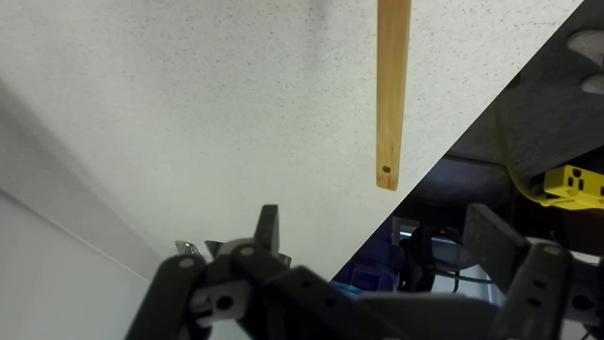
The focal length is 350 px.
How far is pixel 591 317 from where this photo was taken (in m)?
0.113

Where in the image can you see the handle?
(391, 95)

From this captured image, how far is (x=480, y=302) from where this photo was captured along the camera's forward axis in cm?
9.5

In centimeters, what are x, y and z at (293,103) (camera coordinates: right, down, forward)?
(-1.1, -7.4, 38.6)

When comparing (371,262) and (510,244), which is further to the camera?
(371,262)

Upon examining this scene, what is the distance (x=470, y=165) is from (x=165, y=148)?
1.549 metres

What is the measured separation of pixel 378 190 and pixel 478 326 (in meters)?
0.442

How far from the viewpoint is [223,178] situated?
580 mm

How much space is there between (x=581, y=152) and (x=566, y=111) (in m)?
0.311

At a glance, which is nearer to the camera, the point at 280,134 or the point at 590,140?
the point at 280,134

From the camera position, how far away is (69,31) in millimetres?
345

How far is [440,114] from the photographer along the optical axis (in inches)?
14.10

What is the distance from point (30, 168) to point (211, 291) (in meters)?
0.632

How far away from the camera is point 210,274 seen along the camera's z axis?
111 mm

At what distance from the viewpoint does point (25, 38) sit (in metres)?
0.363

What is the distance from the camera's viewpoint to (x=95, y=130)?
0.508 meters

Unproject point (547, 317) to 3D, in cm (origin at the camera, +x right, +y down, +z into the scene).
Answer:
(5.6, 3.4, 8.0)

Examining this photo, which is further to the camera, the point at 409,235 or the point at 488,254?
the point at 409,235
